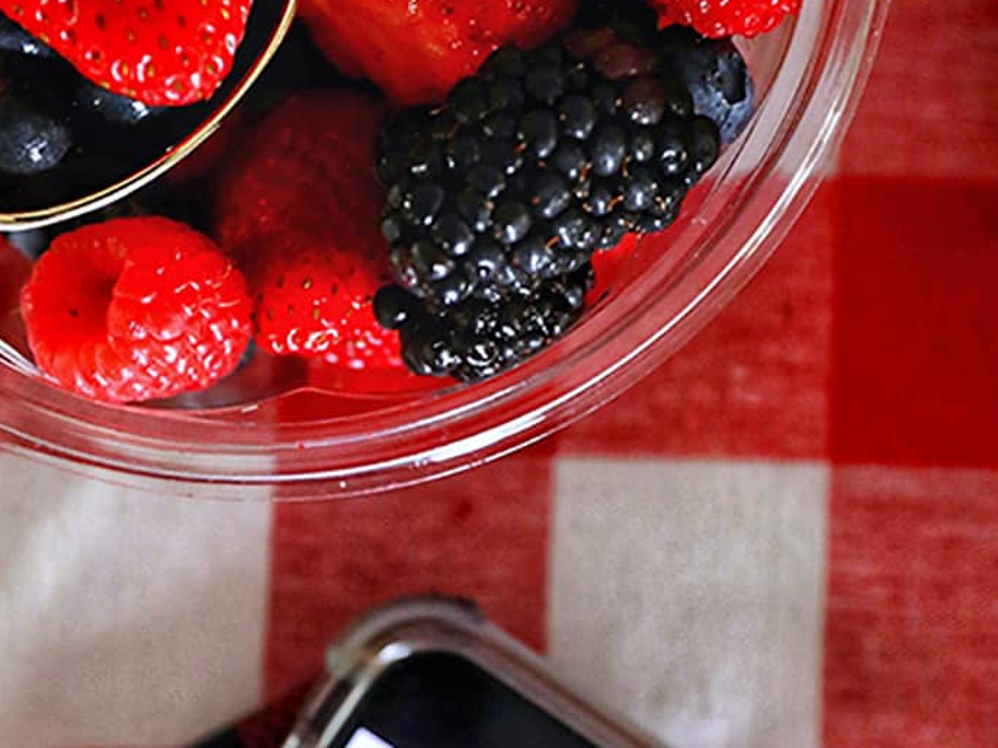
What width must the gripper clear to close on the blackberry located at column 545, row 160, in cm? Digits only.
2.2
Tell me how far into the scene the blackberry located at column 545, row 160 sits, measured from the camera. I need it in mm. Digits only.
302
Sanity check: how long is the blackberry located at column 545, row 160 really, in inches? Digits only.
1.6
